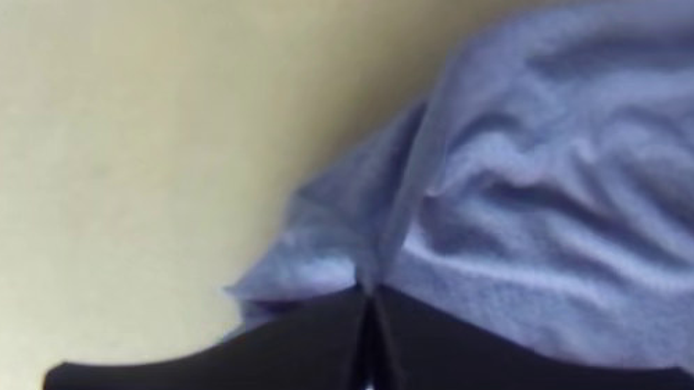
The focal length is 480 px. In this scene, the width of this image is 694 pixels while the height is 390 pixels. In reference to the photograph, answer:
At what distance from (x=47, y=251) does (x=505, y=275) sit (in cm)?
20.6

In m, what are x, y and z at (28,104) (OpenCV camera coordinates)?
(-0.161, -0.043, 0.200)

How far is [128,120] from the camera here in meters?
0.20

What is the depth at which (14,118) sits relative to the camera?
0.20 metres

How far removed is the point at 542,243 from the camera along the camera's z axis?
18.7 cm

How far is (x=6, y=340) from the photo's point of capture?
0.19 meters

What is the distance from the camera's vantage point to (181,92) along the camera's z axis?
20.0 cm

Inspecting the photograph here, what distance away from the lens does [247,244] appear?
0.635 feet

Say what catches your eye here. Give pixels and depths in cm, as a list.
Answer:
- t-shirt [622,192]: 19.2 cm

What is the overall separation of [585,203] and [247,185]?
0.14 metres

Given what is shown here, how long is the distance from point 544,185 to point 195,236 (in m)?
0.15

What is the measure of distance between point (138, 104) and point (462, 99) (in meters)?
0.14

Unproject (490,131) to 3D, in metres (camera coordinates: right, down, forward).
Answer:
(0.059, -0.026, 0.190)

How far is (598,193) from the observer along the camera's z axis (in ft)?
0.63

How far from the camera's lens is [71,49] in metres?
0.20
